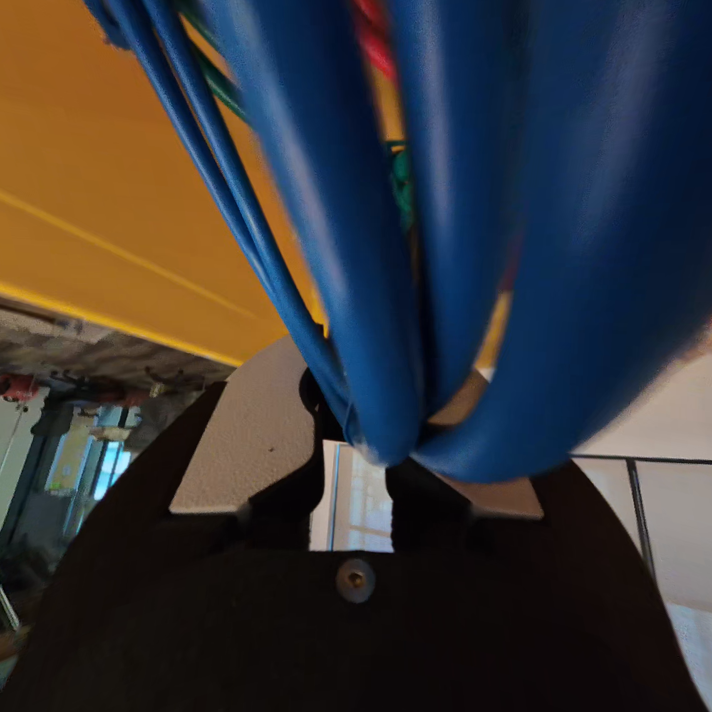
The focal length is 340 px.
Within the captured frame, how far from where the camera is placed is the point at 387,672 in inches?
1.67

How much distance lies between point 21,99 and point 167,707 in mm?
153

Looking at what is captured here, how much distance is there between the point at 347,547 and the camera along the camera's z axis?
9.818 ft

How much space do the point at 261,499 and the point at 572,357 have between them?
58 millimetres

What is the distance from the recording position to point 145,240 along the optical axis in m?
0.127

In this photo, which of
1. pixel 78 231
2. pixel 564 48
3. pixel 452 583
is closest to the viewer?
pixel 564 48

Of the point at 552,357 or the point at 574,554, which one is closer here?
the point at 552,357

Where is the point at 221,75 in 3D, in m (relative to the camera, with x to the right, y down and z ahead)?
(-0.033, -0.069, 0.081)

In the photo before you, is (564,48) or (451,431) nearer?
(564,48)

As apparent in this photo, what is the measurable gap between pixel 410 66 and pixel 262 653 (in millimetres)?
69

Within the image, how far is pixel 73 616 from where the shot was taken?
50 millimetres

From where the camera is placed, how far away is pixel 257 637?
0.045 metres

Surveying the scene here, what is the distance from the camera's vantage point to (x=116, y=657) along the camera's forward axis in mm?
43

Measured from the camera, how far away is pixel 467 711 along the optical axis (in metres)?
0.040

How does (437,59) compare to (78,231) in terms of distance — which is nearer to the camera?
(437,59)

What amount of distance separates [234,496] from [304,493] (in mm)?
14

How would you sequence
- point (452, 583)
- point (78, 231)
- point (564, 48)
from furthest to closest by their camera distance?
1. point (78, 231)
2. point (452, 583)
3. point (564, 48)

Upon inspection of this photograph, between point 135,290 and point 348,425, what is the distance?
100 millimetres

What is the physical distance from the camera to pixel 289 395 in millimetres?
89

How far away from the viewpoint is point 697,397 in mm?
1832

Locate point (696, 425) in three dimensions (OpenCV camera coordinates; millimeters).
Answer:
(1849, 373, 1813)

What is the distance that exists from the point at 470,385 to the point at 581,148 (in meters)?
0.069

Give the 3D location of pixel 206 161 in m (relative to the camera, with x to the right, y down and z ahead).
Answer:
(-0.029, -0.037, 0.063)
